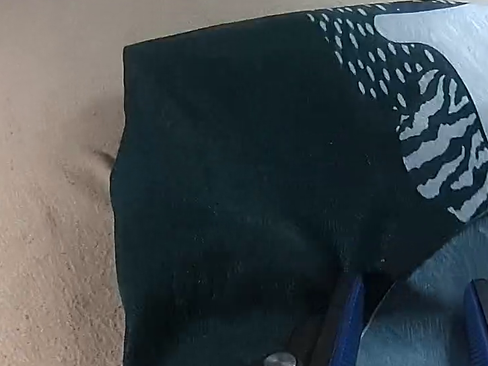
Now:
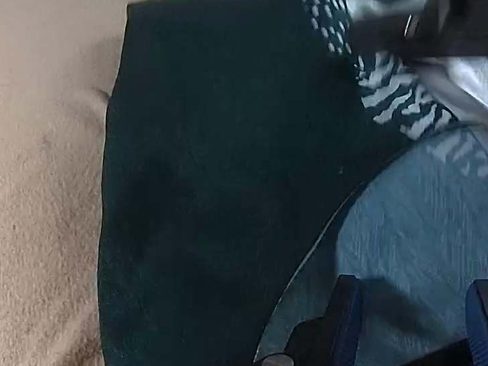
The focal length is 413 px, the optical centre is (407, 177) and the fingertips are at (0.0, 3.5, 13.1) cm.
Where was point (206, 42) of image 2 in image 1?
[210, 84]
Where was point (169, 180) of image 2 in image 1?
[189, 249]
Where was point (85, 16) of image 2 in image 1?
[87, 66]
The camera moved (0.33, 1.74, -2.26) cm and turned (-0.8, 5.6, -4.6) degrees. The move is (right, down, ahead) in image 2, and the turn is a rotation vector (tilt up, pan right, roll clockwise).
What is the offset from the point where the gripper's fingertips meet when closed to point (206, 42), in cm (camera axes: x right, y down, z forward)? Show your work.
Match in image 1: (210, 84)
Lens distortion: too large to triangulate
Estimated depth ≈ 15.8 cm
Right of the camera ≈ -8.8 cm
Down from the camera ≈ -5.9 cm
Offset = (right, down, depth) - fingertips = (-8.8, -5.9, 15.8) - (0.0, 3.5, 13.1) = (-8.8, -9.4, 2.7) cm
Between the fingers? no
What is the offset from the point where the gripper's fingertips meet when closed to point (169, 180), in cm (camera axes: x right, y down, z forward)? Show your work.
Match in image 1: (189, 249)
Lens distortion: too large to triangulate
Estimated depth ≈ 12.6 cm
Right of the camera ≈ -8.3 cm
Down from the camera ≈ 0.1 cm
Offset = (right, down, depth) - fingertips = (-8.3, 0.1, 12.6) - (0.0, 3.5, 13.1) = (-8.3, -3.4, -0.5) cm
Between the fingers? no
